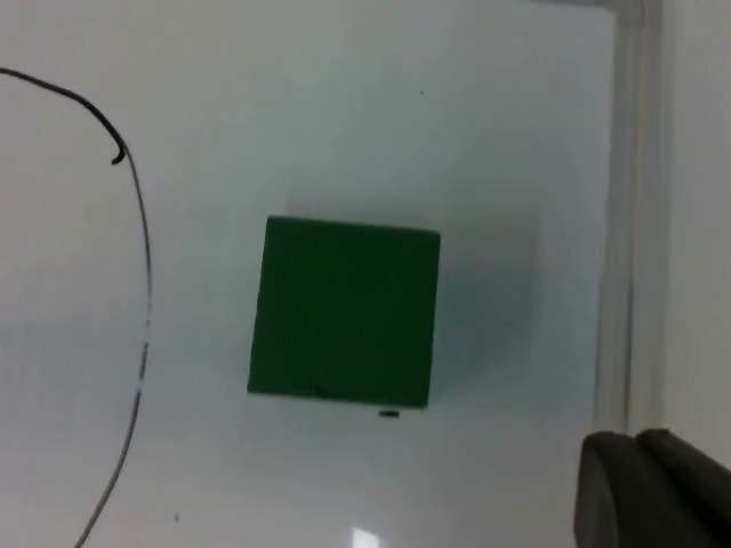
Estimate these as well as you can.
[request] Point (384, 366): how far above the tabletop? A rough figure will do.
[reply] 51 millimeters
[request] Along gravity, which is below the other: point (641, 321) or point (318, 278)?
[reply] point (641, 321)
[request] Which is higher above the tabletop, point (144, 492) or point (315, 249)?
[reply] point (315, 249)
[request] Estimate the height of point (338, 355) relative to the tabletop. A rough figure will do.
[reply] 51 millimeters
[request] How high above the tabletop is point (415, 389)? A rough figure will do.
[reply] 50 millimeters
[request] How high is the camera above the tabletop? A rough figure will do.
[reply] 243 millimeters
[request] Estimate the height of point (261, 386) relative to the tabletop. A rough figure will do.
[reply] 50 millimeters
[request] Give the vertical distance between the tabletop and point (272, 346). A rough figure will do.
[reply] 52 millimeters
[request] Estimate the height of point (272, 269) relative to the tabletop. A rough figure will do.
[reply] 52 millimeters
